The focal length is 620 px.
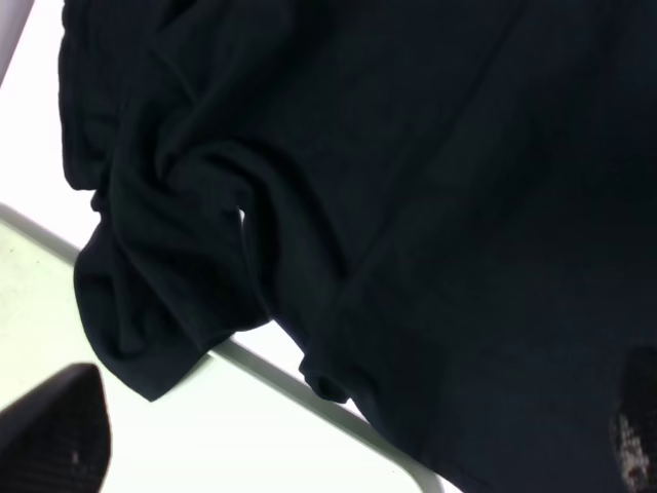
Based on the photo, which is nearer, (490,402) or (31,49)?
(490,402)

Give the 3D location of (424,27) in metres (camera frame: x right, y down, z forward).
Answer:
(0.051, -0.115, 0.334)

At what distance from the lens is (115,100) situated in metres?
0.38

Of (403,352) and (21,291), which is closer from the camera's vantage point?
(403,352)

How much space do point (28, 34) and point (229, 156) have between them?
0.18 meters

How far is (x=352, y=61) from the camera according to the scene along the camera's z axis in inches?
13.66

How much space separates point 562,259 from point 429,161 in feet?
0.27

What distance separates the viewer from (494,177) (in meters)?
0.32

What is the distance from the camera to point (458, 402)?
326 millimetres

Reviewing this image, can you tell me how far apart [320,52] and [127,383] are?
0.734 ft

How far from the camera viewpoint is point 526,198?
314 mm

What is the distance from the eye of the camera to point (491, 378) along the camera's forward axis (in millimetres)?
322

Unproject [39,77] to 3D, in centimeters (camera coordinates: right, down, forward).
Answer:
(-19.3, -11.1, 42.3)

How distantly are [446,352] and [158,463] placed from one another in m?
0.19

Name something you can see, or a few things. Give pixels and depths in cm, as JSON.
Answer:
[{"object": "tray", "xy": [205, 442], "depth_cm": 37.3}, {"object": "crumpled sleeve", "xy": [175, 297], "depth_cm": 35.2}]

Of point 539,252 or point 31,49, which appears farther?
point 31,49

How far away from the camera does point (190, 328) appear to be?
346 millimetres

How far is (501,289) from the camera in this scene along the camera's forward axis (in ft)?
1.05
